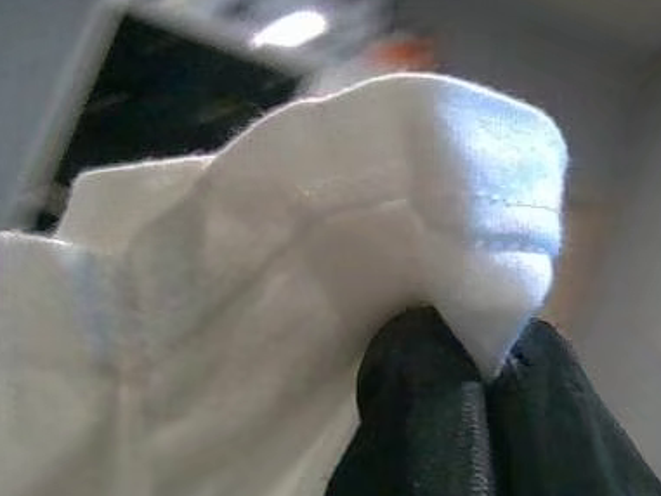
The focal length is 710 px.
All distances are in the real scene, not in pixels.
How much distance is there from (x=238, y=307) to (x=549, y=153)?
49 mm

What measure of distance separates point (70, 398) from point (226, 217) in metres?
0.039

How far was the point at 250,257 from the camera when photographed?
0.102 meters

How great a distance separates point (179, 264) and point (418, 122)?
0.045 meters

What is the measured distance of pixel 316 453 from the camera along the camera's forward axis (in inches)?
3.68

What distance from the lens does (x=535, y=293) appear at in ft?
0.247

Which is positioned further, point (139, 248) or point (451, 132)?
point (139, 248)

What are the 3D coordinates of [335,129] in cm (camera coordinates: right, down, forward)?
(0.1, -1.5, 9.3)

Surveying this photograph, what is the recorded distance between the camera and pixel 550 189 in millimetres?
82

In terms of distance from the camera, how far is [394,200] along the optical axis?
0.280 feet

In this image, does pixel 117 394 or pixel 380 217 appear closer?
pixel 380 217

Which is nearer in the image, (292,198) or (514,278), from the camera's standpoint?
(514,278)

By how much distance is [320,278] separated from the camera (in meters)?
0.095

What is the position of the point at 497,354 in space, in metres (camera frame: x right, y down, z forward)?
(0.018, 0.011, 0.073)

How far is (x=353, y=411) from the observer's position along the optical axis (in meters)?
0.091

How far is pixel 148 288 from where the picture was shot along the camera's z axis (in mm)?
110
